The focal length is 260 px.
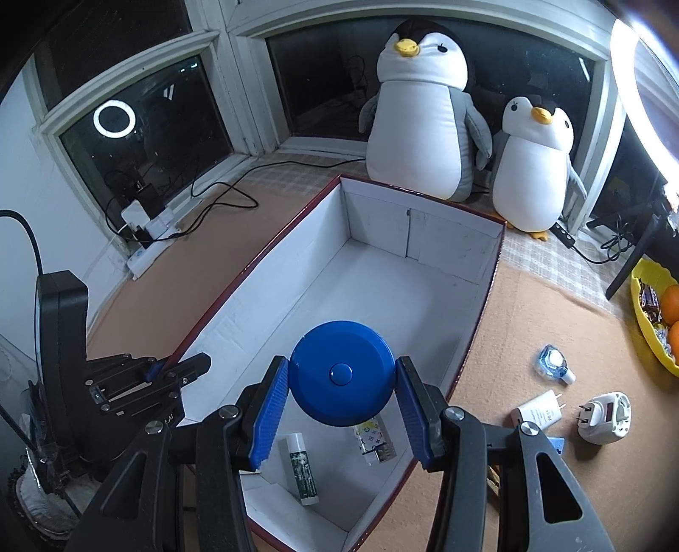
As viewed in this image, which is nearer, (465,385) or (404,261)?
(465,385)

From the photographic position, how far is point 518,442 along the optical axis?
2.27 inches

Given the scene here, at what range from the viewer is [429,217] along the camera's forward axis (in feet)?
0.841

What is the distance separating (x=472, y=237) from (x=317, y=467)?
27.4 centimetres

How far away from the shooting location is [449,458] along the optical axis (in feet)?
0.203

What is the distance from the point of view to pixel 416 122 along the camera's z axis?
28.4 centimetres

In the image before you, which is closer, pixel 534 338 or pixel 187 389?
pixel 187 389

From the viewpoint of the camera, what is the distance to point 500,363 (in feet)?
0.768

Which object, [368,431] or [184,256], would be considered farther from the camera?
[184,256]

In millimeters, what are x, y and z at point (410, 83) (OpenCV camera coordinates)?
(91, -276, 250)

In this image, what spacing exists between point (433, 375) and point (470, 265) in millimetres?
131

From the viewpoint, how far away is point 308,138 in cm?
55.7

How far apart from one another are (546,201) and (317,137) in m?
0.510

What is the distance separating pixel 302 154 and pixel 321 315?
443mm

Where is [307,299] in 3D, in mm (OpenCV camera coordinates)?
(-40, 5, 311)

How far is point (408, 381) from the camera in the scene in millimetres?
98

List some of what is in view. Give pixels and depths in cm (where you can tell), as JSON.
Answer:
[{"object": "bench", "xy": [566, 311], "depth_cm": 24.8}, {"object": "charger", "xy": [539, 411], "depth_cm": 17.7}, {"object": "blue round case", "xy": [340, 373], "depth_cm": 10.9}, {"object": "box", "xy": [483, 291]}]

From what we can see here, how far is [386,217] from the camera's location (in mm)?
292
